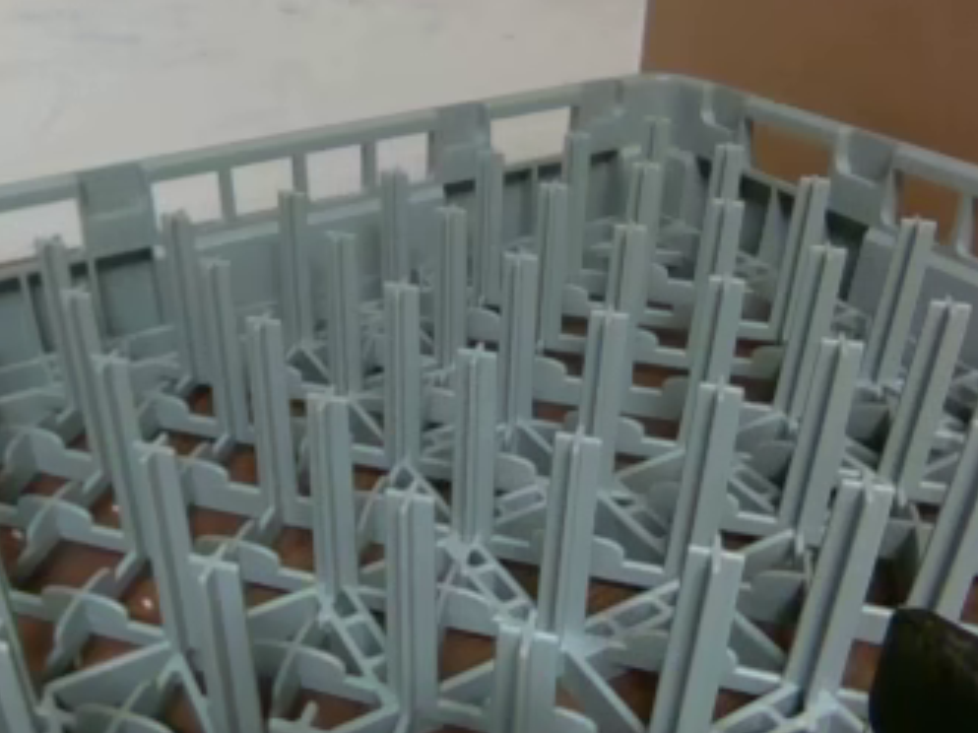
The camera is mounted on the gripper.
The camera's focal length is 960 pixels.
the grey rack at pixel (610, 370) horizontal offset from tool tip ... 0.079 m right
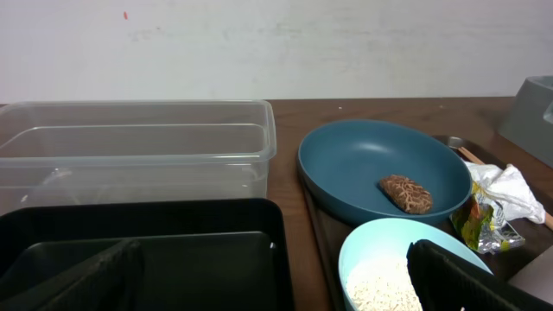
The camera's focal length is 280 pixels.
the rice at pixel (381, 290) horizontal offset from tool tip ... 0.087 m right
